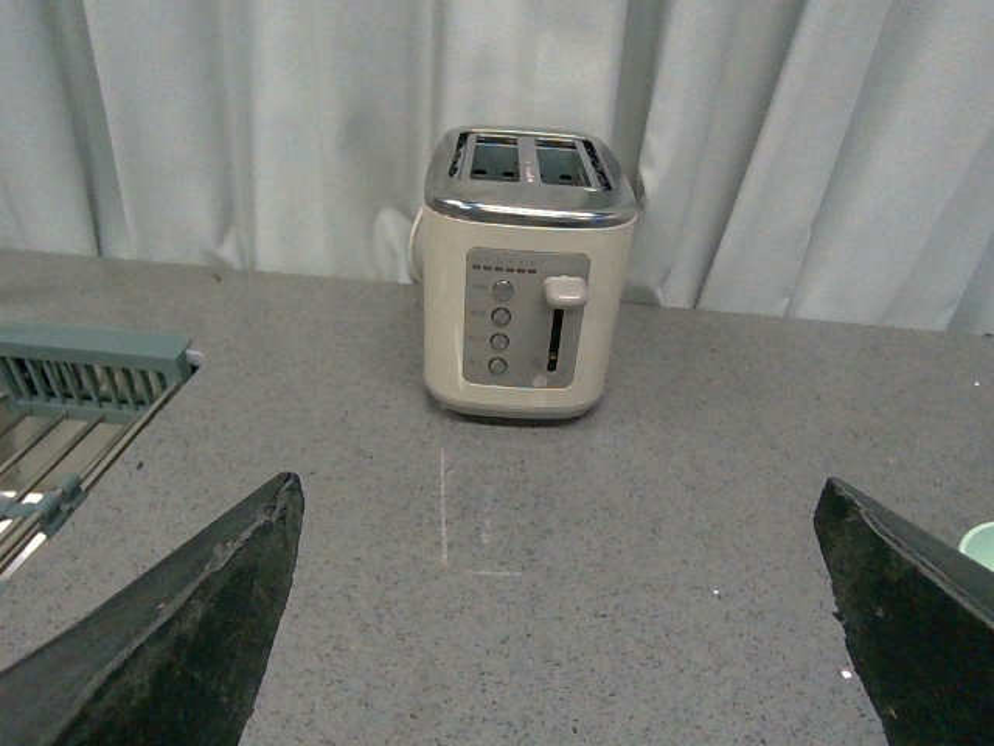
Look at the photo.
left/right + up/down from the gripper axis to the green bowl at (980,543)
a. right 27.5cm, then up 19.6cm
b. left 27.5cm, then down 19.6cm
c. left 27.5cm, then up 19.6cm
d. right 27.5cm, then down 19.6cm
d
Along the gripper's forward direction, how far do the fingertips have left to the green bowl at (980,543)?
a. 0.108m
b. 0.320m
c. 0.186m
c
